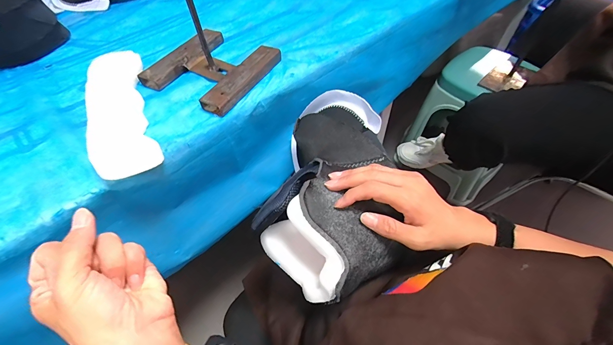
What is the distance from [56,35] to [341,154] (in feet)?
1.892

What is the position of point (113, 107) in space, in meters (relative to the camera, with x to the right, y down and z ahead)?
(-0.282, -0.094, 0.423)

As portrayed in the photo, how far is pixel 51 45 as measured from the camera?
54.0cm

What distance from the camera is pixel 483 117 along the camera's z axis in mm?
725

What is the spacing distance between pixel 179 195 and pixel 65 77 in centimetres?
29.5

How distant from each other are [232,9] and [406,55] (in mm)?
390

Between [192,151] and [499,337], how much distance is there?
1.244 feet

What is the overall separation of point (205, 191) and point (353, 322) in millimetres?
319

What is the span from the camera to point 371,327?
240 mm

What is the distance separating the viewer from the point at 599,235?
0.778 metres

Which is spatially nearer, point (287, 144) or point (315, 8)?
point (287, 144)

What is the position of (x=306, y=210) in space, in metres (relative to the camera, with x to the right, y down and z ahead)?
(0.000, 0.040, 0.310)

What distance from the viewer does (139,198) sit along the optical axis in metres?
0.383

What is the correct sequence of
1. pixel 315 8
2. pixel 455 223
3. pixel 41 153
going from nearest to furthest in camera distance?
pixel 455 223 → pixel 41 153 → pixel 315 8

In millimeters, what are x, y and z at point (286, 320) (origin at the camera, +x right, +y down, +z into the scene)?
(-28, 209, 410)

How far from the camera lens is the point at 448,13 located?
682mm

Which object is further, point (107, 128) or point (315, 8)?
point (315, 8)

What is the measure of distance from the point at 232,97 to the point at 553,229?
0.983 meters

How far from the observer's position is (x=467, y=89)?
913 millimetres

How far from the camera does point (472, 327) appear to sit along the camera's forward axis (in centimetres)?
20.2

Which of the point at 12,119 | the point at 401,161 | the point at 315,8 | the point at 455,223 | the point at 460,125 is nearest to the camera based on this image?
the point at 455,223

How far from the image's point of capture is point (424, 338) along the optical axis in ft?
0.683

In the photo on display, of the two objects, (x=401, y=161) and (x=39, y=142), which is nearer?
(x=39, y=142)
